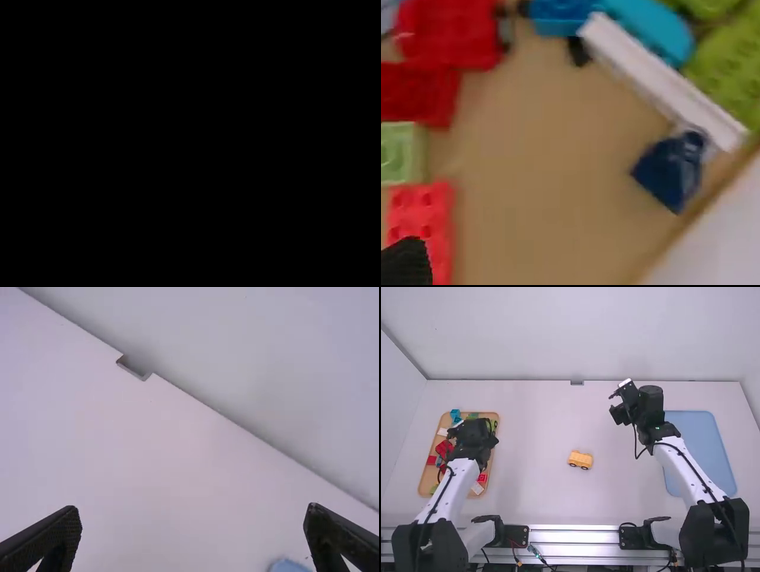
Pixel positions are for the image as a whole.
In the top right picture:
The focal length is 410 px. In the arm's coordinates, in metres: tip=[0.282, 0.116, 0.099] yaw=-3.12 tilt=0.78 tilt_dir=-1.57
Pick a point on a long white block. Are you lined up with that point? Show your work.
Long white block: at (656, 74)
Spot straight below the gripper: (624, 250)
Error right in the image ~ 0.016 m
Error up in the image ~ 0.086 m
Image right, in the arm's axes = (cos(yaw), sin(yaw)) = (cos(-3.12), sin(-3.12)) = (-1.000, -0.022)
Image up, in the arm's axes = (-sin(yaw), cos(yaw)) = (0.022, -1.000)
Move = error right * image right + error up * image up = 0.016 * (-1.000, -0.022) + 0.086 * (0.022, -1.000) = (-0.014, -0.086) m
New position = tip + move = (0.282, 0.116) + (-0.014, -0.086) = (0.268, 0.030) m
Length of the move = sqrt((-0.014)**2 + (-0.086)**2) = 0.087 m
Lined up (within 0.02 m)? 0.087 >= 0.02, so no
